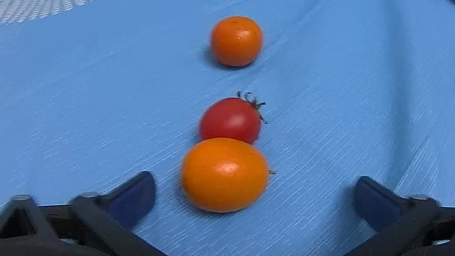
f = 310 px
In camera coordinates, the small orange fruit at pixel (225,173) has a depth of 5 inches.
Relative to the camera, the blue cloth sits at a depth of 8 inches.
